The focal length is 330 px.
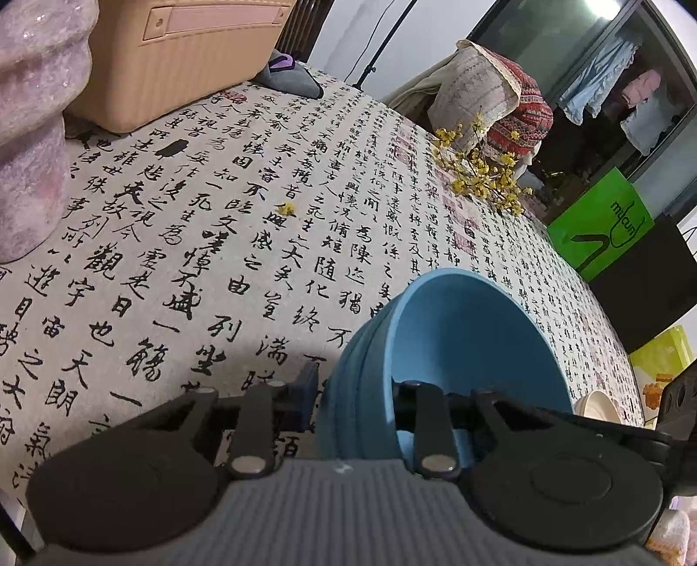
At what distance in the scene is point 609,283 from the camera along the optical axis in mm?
693

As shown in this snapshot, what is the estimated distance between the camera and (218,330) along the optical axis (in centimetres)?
20.4

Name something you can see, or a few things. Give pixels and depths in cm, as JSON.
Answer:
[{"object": "green bag", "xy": [600, 222], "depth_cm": 60.7}, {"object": "cream dish", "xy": [597, 407], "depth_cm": 34.4}, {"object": "calligraphy tablecloth", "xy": [261, 243], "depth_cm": 26.3}]

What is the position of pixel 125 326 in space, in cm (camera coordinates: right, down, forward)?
(-14.0, 2.4, 17.2)

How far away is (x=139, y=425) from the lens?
0.222 feet

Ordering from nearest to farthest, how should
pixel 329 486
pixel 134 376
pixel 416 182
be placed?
1. pixel 329 486
2. pixel 134 376
3. pixel 416 182

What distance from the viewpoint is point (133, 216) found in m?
0.213

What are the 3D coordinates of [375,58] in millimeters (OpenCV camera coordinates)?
(160, -1248, 1433)

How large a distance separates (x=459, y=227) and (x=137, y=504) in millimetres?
489

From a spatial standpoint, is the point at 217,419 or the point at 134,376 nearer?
the point at 217,419

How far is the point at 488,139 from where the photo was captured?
1044 millimetres

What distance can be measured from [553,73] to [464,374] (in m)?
2.309

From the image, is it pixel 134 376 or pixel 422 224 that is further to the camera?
pixel 422 224

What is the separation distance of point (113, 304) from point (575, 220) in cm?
91.4

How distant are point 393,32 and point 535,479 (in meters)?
1.895

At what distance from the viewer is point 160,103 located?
0.252 meters

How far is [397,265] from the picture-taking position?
1.094 feet
